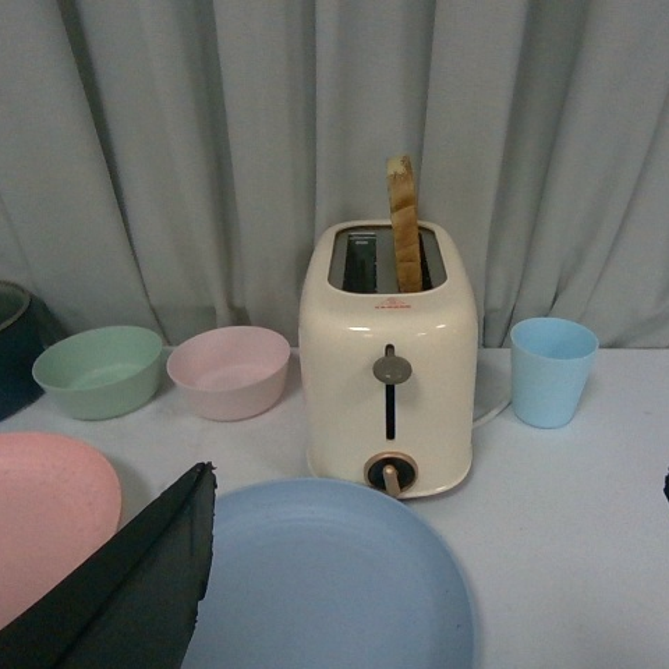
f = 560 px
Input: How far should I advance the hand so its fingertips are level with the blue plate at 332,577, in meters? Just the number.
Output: 0.165
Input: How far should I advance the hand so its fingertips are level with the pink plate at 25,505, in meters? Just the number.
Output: 0.231
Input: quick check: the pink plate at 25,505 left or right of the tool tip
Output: left
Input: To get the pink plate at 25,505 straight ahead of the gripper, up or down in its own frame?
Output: down
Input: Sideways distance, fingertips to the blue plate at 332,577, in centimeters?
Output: left: 3.7
